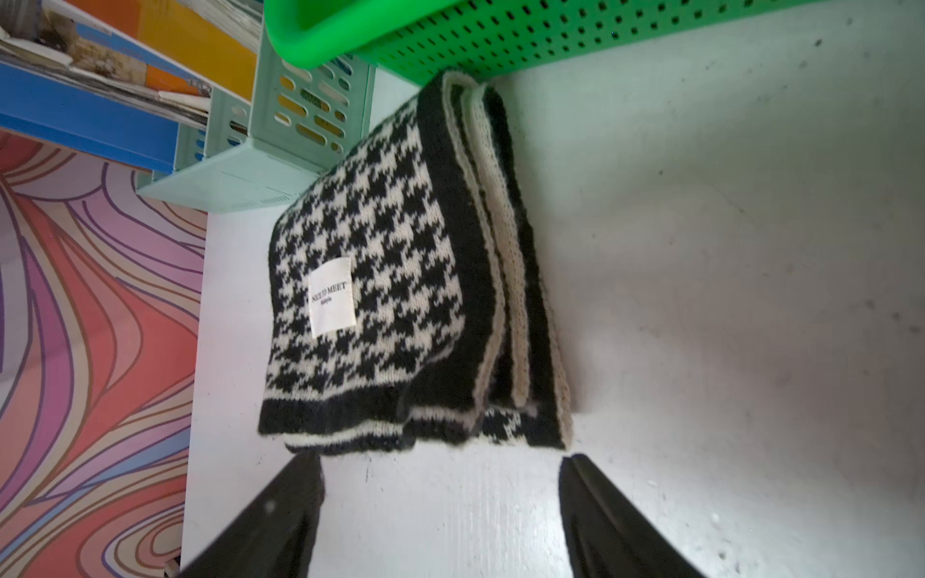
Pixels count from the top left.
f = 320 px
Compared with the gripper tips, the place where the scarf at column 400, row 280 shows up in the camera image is higher.
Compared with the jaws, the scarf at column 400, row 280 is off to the left.
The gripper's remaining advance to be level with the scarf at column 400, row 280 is 0.10 m.
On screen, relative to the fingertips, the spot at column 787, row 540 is lower.
